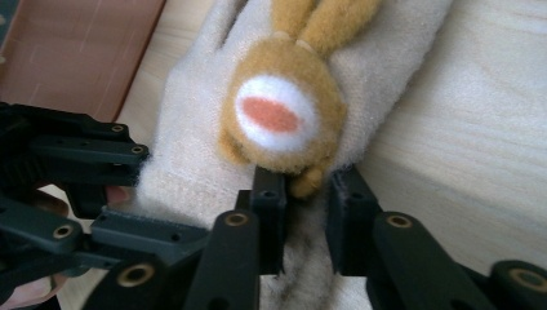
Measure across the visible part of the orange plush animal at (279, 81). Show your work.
Actual span ~ 3.7 cm
Endpoints: (236, 69), (341, 99)
Span in the image = sqrt((341 - 236)**2 + (99 - 69)**2) = 109 px
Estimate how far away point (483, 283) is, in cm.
5.5
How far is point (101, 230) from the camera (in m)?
0.095
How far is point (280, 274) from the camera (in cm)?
10.0
